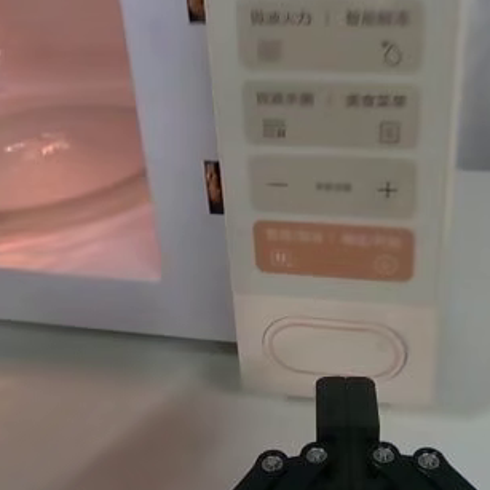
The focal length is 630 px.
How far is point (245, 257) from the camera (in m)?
0.239
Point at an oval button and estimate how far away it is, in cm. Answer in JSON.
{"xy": [337, 347], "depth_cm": 25.1}
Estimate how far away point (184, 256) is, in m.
0.257
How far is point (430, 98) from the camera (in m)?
0.200
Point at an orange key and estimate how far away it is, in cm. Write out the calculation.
Location: (334, 254)
Edge pixels: (254, 245), (414, 256)
Size in pixels = sqrt((414 - 254)**2 + (256 - 245)**2) = 160 px
Real size ~ 5.9 cm
Depth = focal length * real size / size in pixels = 630 * 5.9 / 160 = 23.2 cm
